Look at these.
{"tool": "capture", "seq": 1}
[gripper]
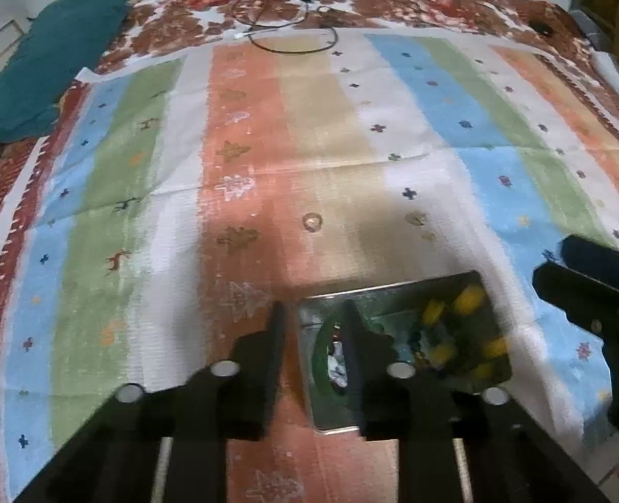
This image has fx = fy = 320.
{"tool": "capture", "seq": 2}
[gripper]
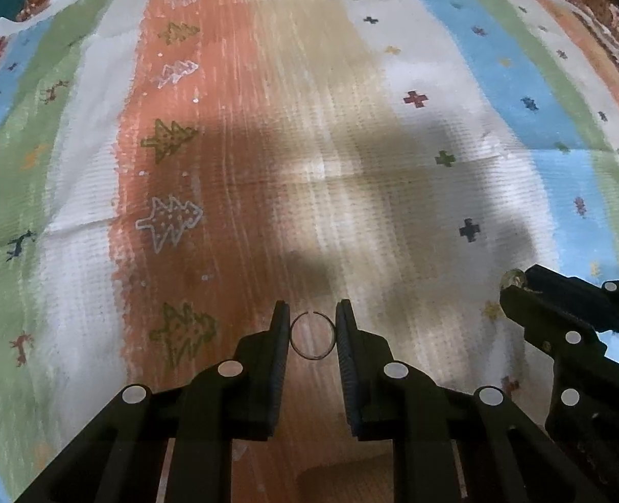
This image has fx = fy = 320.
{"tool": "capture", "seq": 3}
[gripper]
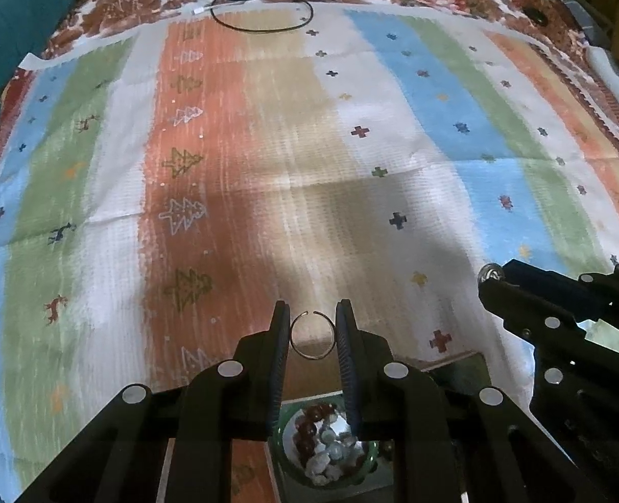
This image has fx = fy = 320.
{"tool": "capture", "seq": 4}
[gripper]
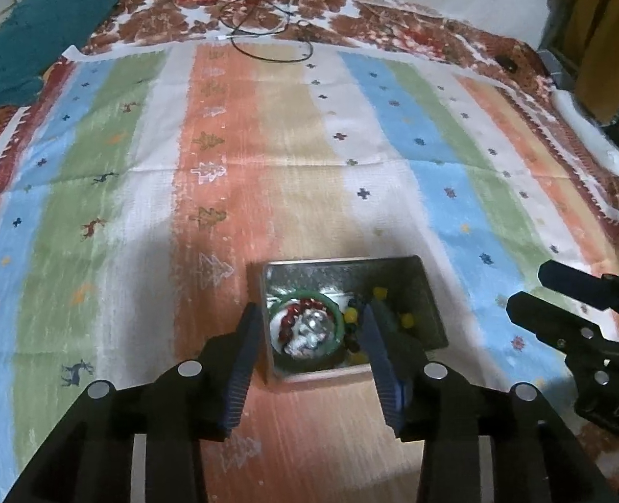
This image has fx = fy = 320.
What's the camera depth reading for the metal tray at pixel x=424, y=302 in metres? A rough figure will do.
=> 0.26
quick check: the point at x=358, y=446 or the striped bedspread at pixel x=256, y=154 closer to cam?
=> point at x=358, y=446
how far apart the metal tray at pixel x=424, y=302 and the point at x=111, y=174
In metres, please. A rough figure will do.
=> 0.39
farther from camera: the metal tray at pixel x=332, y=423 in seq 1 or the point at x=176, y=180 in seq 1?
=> point at x=176, y=180 in seq 1
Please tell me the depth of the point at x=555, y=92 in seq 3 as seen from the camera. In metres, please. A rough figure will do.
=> 0.44
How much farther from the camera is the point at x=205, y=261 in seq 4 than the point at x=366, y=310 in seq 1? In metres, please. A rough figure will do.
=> 0.06
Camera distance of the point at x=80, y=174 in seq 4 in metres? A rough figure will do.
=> 0.33
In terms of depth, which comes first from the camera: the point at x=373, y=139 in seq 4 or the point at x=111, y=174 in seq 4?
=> point at x=111, y=174 in seq 4
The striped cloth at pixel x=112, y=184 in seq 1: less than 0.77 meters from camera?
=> Yes
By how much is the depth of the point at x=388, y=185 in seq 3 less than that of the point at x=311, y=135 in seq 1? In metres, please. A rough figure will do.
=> 0.09
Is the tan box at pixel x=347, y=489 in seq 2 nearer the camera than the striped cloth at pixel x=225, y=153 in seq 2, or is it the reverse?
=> tan box
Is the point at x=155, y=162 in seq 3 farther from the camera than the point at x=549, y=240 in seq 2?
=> Yes
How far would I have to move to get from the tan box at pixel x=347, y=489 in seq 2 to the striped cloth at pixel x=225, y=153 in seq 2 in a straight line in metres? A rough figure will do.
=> 0.23
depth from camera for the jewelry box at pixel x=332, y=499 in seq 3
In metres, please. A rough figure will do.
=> 0.18
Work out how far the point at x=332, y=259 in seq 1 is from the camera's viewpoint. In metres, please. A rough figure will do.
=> 0.30
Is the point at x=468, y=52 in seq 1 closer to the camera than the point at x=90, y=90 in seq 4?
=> No
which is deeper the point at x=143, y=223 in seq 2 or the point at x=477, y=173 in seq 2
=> point at x=477, y=173 in seq 2
